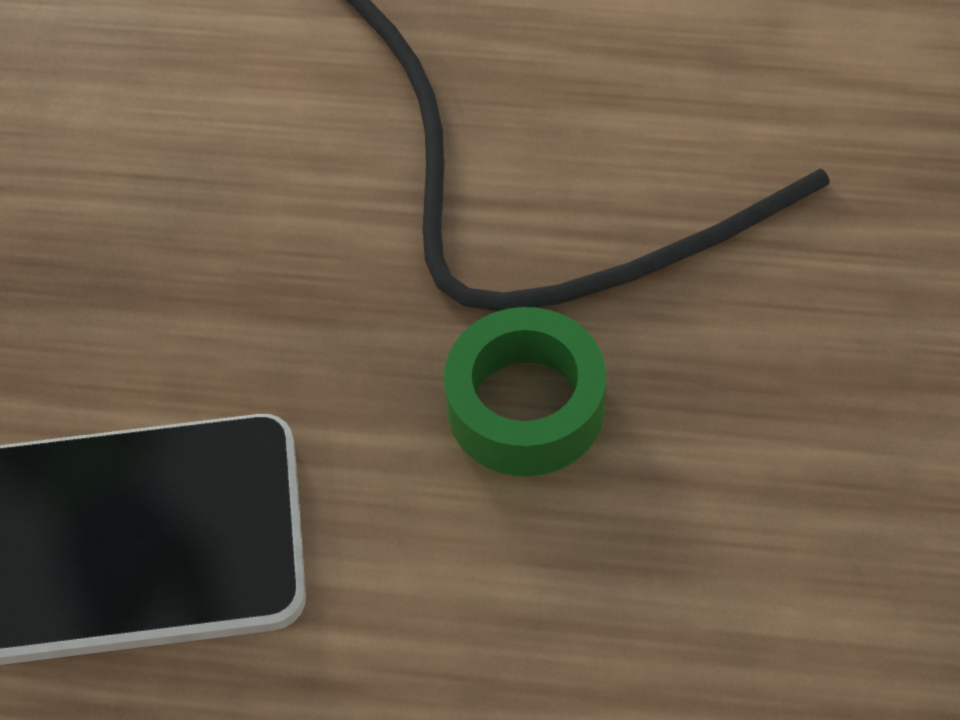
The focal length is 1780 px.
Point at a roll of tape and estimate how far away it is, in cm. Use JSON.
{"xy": [516, 346], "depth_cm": 55.1}
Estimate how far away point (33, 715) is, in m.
0.50
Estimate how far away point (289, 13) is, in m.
0.64
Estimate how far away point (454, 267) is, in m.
0.58
